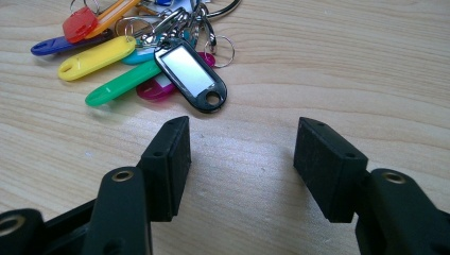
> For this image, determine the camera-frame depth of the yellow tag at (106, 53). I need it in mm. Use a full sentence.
In camera coordinates, the yellow tag at (106, 53) has a depth of 132mm.
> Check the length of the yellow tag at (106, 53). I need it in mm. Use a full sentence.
The overall length of the yellow tag at (106, 53) works out to 47mm.
